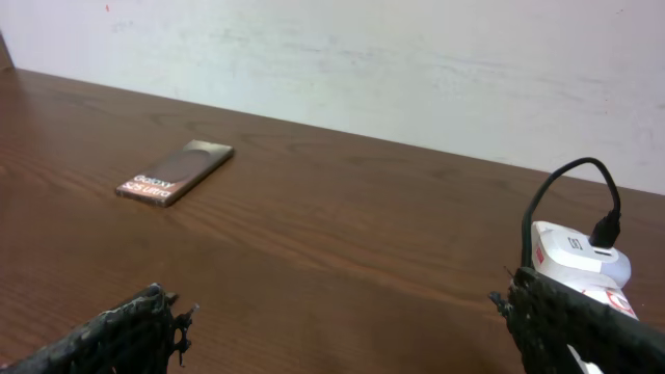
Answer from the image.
Query: How should I move, left or right, to get my gripper in line with the black plug located at x=606, y=231? Answer in JSON.
Result: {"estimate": "right"}
Query: Moving forward 30 cm along where it's aimed, does the hand stay short of the black plug located at x=606, y=231? Answer in JSON.
Result: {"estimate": false}
Query: Exercise: find the lateral displacement from the fingertips to the socket located at x=577, y=255. (Unit: cm) Answer in JSON. Positive means right.
Result: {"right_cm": 21.8}
